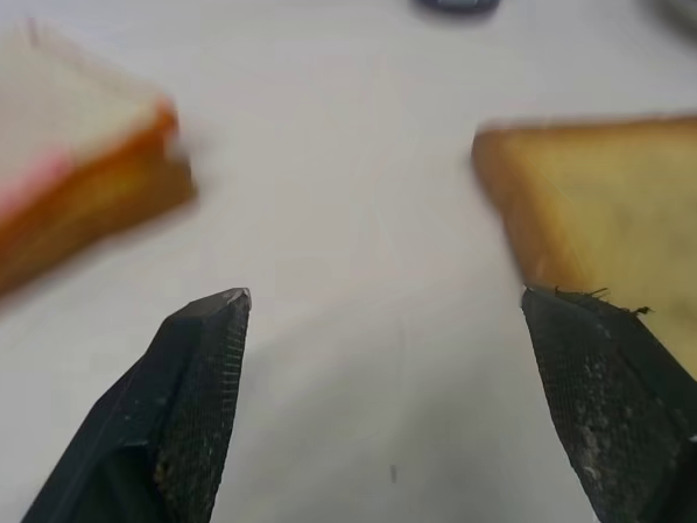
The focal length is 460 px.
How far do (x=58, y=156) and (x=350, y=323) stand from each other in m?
0.115

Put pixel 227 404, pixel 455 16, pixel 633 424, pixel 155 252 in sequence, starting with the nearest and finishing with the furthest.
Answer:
1. pixel 633 424
2. pixel 227 404
3. pixel 155 252
4. pixel 455 16

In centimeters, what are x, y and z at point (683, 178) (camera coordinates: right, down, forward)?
(13.3, -3.3, 18.1)

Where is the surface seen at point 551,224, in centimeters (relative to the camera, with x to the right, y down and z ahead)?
(7.2, -1.3, 16.4)

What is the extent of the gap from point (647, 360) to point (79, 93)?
205mm

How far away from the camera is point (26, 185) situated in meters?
0.149

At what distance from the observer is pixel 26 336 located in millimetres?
151

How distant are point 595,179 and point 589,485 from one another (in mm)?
135

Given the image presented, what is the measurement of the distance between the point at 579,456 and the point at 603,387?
16 mm

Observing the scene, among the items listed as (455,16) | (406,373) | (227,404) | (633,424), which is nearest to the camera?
(633,424)

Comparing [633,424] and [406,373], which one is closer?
[633,424]

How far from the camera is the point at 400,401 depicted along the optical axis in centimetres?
13.9

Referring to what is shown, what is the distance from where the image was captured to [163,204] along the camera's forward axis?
0.590 feet

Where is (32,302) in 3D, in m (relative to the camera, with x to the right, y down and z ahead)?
(-0.109, 0.014, 0.158)

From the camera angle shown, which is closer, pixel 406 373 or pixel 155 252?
pixel 406 373

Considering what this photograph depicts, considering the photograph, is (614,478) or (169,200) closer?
(614,478)

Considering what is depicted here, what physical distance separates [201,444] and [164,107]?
0.144 metres

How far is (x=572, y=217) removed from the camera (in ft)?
0.546

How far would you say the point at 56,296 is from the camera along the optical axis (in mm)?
160

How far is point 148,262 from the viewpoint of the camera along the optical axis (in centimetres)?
17.1

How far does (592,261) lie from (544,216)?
0.076 feet

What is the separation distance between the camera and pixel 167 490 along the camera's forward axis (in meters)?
0.061

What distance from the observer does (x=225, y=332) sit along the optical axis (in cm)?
8.5
